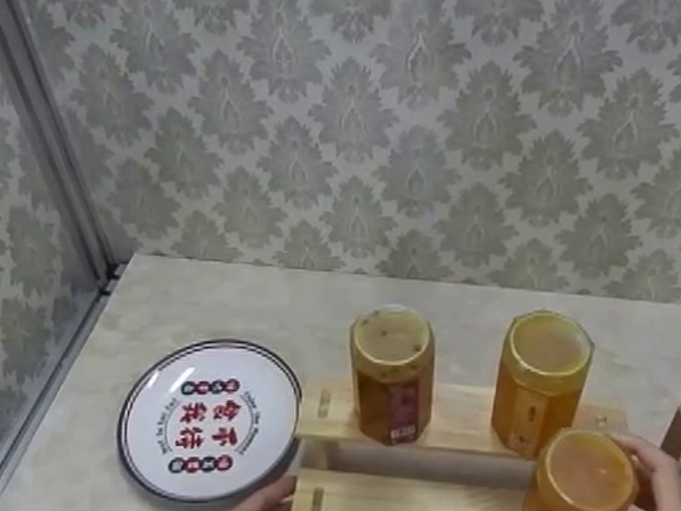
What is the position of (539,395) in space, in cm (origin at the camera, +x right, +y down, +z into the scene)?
(15.5, 10.7, 55.4)

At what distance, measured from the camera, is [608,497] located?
507 mm

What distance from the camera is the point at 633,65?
25.78 inches

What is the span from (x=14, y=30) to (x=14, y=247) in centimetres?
24.7

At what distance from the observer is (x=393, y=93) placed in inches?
28.44

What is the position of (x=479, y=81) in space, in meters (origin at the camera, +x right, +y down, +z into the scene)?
(0.140, -0.175, 0.696)

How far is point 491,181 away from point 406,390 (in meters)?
0.305

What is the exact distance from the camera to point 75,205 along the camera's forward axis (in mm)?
908

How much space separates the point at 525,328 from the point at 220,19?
1.392 ft

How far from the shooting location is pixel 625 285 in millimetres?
866

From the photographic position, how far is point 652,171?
73.8cm

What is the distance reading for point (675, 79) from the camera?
65.8cm

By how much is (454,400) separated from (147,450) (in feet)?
1.082

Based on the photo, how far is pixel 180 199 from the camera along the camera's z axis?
89.3 cm

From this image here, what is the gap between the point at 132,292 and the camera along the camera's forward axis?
0.931 meters

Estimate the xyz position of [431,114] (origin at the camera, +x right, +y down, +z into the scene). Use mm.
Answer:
(97, -150, 734)
